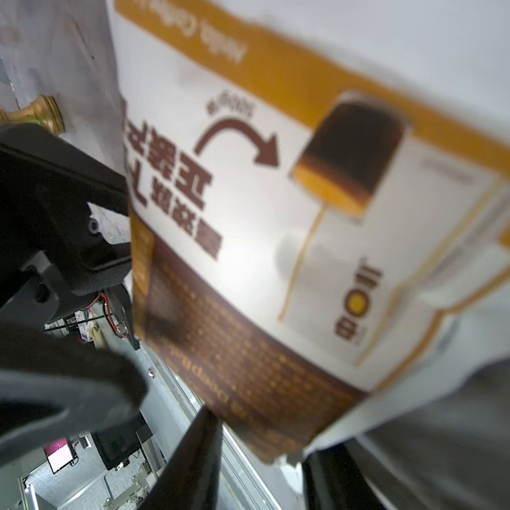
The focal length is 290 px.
Lining up the fingers on the gold chess pawn means moving them 170 mm to the left and 80 mm up.
In the pointing direction, the distance still to close between the jaws and the gold chess pawn is 177 mm.
